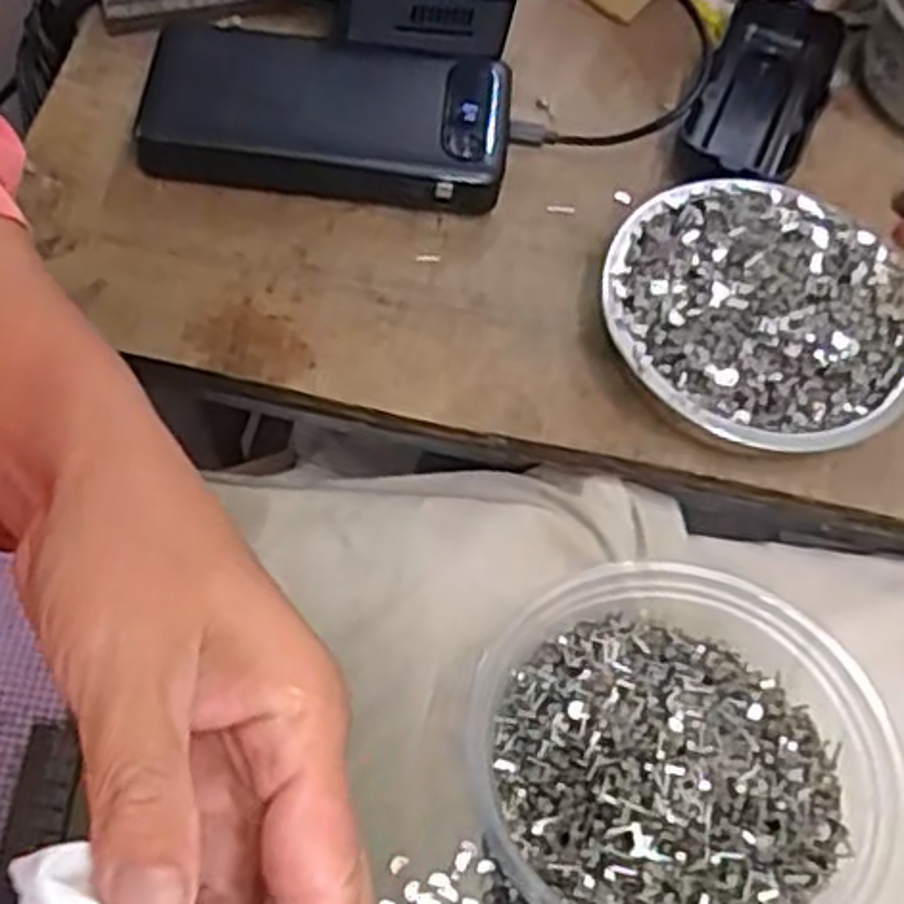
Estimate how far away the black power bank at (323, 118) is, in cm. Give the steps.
Edges: (140, 97), (509, 140)
Actual span ≈ 16.1 cm
Span in pixels = √((509 - 140)² + (140 - 97)²) = 371 px
Focal length ≈ 1070 px
Distance = focal length · actual span / span in pixels = 1070 · 16.1 / 371 = 46.4 cm
